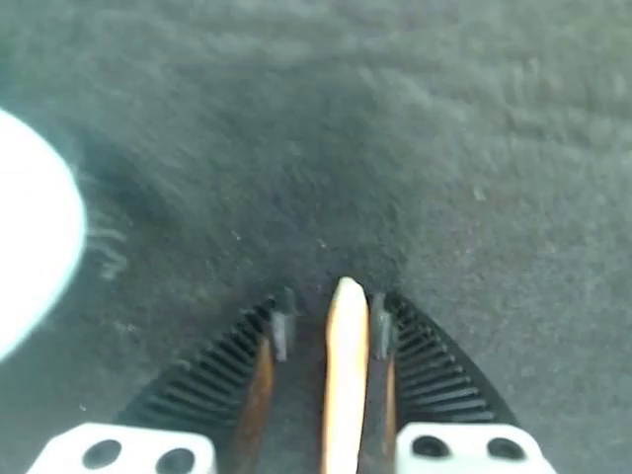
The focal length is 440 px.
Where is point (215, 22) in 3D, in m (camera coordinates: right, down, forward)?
(-0.027, -0.050, 0.105)

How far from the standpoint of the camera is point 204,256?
0.13 meters

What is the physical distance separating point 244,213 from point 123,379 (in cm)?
8.1

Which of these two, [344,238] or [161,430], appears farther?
[344,238]

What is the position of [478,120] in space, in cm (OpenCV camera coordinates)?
(3.8, -3.0, 11.4)

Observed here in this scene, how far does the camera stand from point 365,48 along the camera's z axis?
0.11 metres

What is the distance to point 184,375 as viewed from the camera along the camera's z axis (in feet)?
0.32

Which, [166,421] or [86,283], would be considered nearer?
[166,421]

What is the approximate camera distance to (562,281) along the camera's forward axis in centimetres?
13.2

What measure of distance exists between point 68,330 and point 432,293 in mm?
119

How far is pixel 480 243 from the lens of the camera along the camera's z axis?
0.419 ft

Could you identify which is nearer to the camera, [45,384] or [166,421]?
[166,421]

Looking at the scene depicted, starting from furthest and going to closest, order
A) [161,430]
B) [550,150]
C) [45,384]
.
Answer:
[45,384], [550,150], [161,430]

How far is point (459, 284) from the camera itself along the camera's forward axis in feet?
0.44

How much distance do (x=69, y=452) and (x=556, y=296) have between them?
0.417 feet

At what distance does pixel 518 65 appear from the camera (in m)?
0.11

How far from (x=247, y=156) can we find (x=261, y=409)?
6.5 cm

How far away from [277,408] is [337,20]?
0.13 m

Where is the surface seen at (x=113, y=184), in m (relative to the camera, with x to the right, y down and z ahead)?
(-0.060, -0.015, 0.123)

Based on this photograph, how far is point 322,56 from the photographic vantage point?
108mm

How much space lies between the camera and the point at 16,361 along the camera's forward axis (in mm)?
156

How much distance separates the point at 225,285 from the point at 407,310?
0.06 m

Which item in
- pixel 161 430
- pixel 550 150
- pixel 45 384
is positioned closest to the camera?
pixel 161 430
